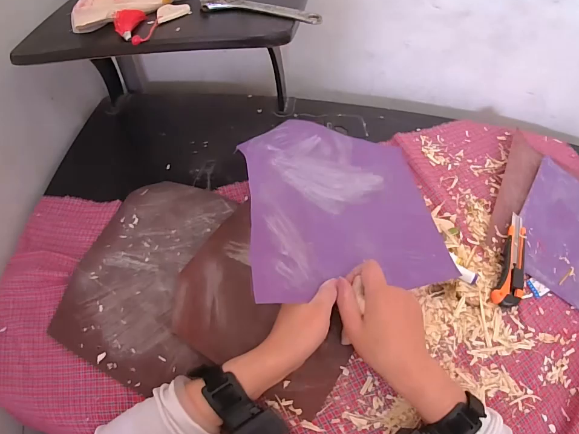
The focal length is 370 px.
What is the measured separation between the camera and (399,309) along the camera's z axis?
1.092ft

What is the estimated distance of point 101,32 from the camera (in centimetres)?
35.9

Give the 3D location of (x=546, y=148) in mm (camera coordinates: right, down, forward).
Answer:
(486, -140, 582)

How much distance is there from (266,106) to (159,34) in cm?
30.8

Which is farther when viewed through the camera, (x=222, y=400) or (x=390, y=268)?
(x=390, y=268)

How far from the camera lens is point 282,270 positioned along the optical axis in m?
0.338

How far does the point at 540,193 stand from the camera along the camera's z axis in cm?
51.6

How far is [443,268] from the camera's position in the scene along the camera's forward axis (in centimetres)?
43.0

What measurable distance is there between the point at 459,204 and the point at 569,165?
0.301 m

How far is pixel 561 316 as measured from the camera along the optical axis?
39.9cm

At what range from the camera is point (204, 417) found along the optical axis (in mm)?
298

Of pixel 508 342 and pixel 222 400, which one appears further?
pixel 508 342

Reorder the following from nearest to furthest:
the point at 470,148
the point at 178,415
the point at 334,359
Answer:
the point at 178,415 → the point at 334,359 → the point at 470,148

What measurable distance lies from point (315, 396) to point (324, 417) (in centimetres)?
2.5

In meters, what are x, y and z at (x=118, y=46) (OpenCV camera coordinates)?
(-0.200, -0.188, 0.355)

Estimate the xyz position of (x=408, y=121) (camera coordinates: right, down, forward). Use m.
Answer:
(0.207, -0.173, 0.626)

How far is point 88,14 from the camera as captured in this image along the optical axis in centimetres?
34.2

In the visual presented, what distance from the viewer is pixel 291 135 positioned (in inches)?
16.52

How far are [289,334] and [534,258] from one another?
0.373 metres

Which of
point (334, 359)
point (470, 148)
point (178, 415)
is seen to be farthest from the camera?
point (470, 148)

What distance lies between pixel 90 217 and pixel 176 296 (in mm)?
199

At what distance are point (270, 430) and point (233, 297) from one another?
0.508 feet

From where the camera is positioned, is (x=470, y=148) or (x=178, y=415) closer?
(x=178, y=415)
